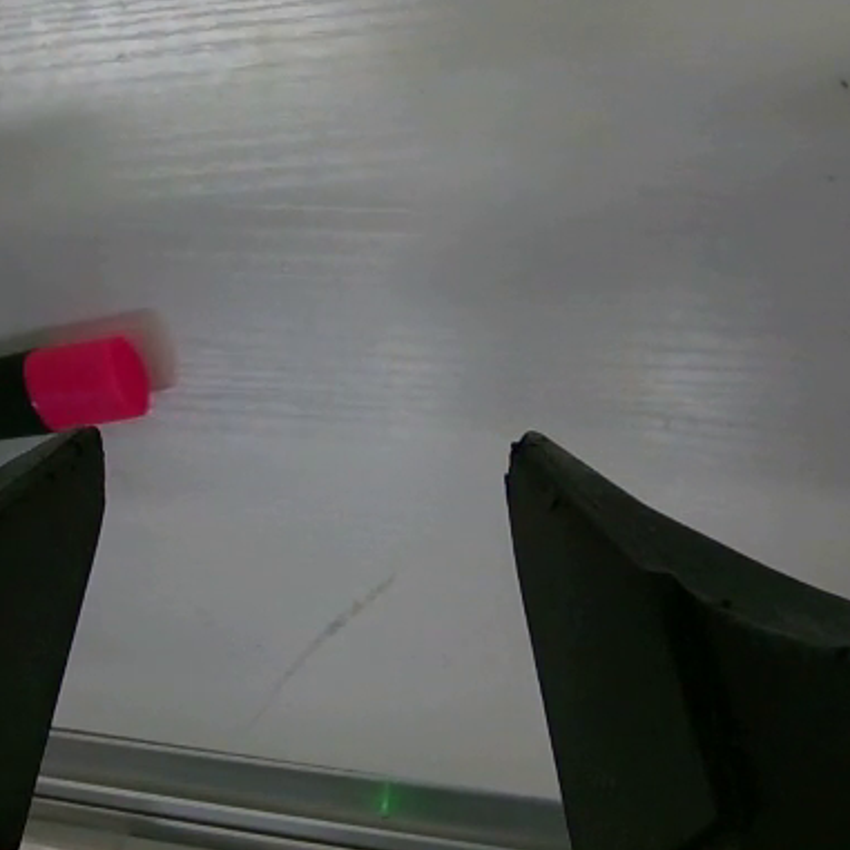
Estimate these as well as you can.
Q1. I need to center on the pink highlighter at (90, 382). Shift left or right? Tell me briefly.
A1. Should be left.

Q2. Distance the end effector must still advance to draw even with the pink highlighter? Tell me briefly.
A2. Approx. 7.4 cm.

